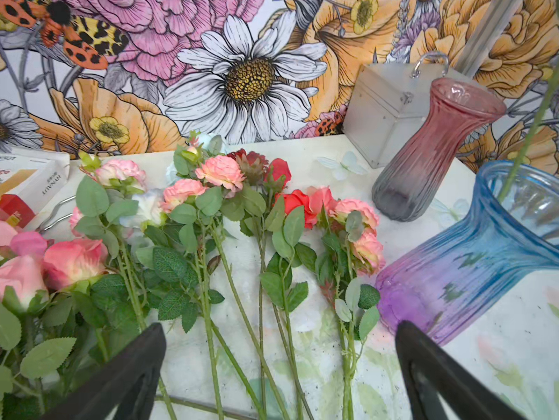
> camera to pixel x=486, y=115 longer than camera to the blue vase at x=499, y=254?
Yes.
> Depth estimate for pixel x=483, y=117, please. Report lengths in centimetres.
28.9 cm.
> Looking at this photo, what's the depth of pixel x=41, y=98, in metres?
0.382 m.
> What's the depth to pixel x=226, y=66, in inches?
17.3 in.
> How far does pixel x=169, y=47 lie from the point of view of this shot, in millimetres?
391 mm.
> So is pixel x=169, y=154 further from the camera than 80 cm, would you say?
No.
